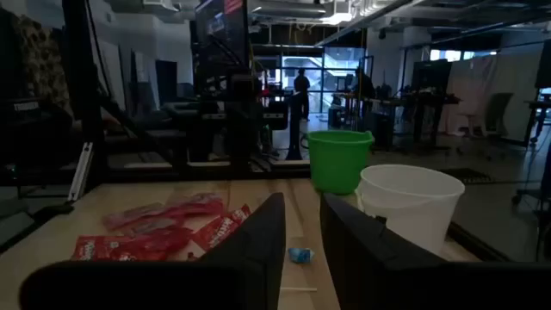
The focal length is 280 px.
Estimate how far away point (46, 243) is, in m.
0.45
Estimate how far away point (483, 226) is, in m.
2.21
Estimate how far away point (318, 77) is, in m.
4.95
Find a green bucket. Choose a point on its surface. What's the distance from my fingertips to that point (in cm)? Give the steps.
Where the fingertips would meet: at (304, 204), depth ≈ 10.9 cm
Green bucket: at (339, 147), depth ≈ 60.5 cm
Forward = object depth - fingertip depth = 60.5 - 10.9 = 49.6 cm
Right of the fingertips ≈ 12.3 cm
Down from the fingertips ≈ -3.9 cm
Distance = sqrt(forward^2 + right^2 + down^2) = sqrt(49.6^2 + 12.3^2 + (-3.9)^2) = 51.3 cm
